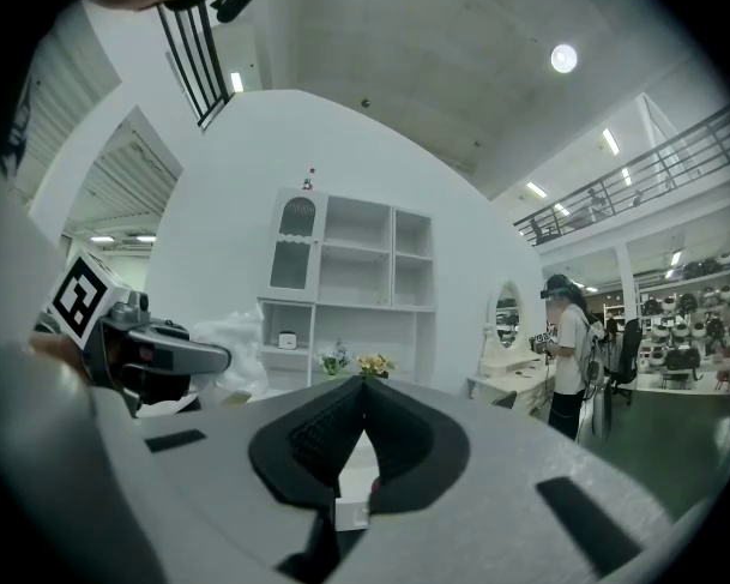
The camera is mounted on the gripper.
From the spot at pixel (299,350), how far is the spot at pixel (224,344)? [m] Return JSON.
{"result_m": 0.762}

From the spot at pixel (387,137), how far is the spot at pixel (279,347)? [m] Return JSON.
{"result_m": 2.027}

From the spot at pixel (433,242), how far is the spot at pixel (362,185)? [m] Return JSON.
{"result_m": 0.718}

